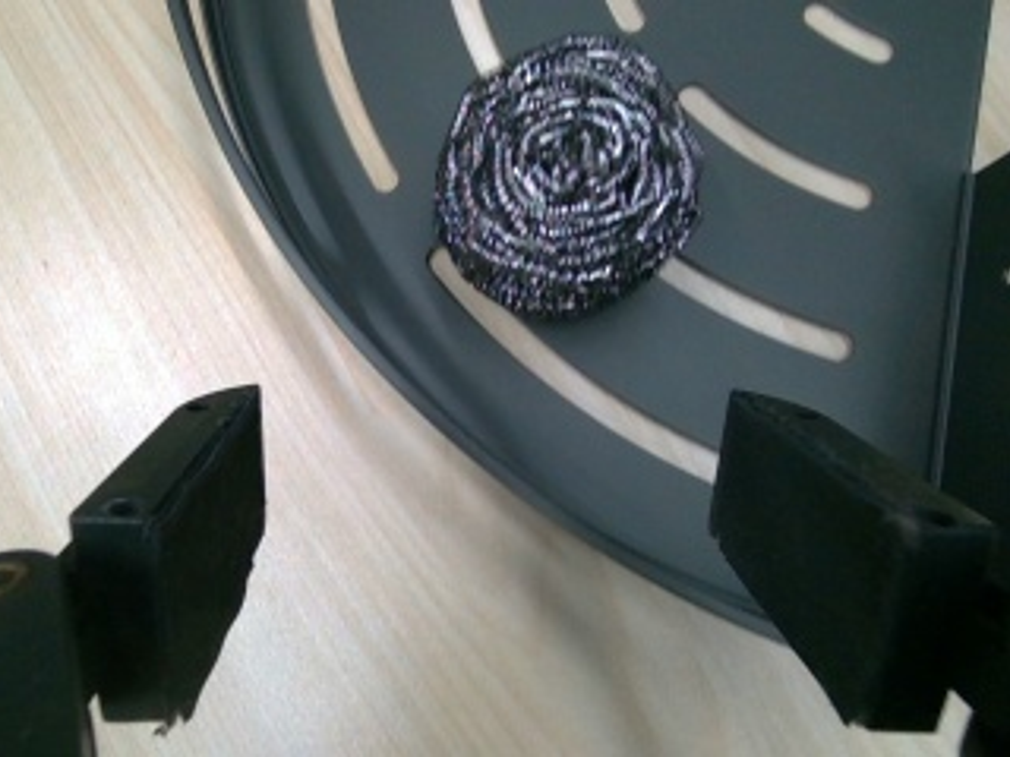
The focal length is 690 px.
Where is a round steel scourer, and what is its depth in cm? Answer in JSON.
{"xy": [569, 171], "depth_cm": 14.2}
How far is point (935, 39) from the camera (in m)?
0.181
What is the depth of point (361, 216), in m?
0.186
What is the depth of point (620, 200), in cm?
14.1
